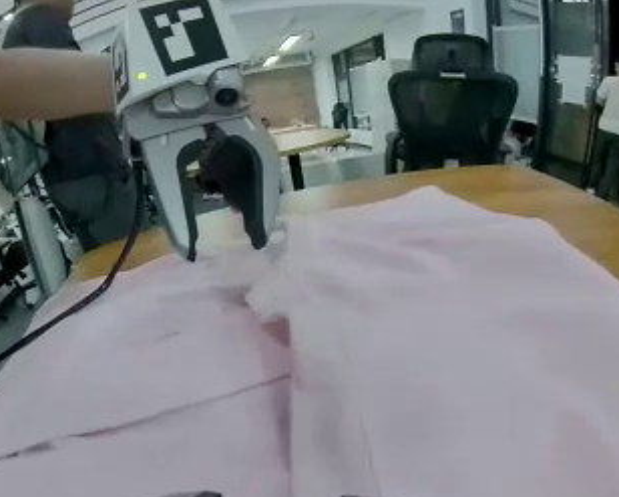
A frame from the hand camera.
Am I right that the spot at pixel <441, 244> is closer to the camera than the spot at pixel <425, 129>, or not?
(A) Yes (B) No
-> (A)
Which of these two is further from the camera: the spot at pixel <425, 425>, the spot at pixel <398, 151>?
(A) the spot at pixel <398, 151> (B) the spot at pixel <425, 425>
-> (A)
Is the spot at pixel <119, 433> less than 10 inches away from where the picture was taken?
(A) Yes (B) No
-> (A)
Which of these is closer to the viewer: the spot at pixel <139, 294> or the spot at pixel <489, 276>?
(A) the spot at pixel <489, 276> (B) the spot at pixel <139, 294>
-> (A)
